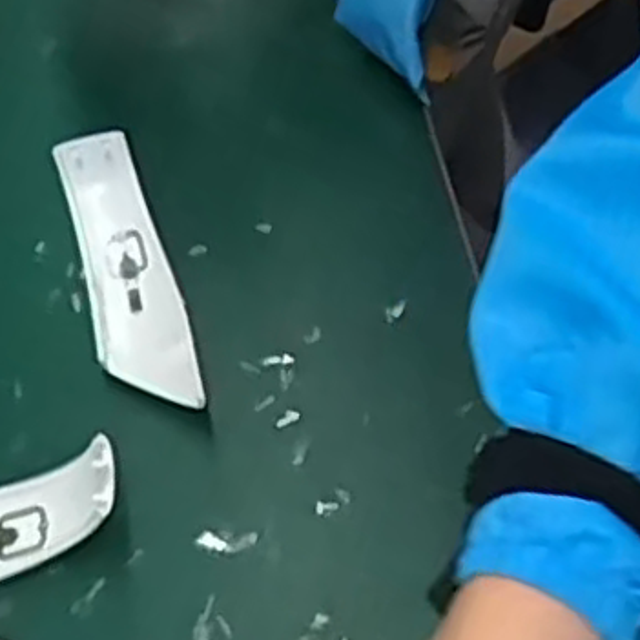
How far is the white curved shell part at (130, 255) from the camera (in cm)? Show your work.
Endpoints: (105, 131), (165, 402)
True size ≈ 16.3 cm
Size in pixels = √((165 − 105)² + (402 − 131)²) = 278 px
Focal length ≈ 1070 px
Distance = focal length × true size ÷ size in pixels = 1070 × 16.3 ÷ 278 = 62.7 cm
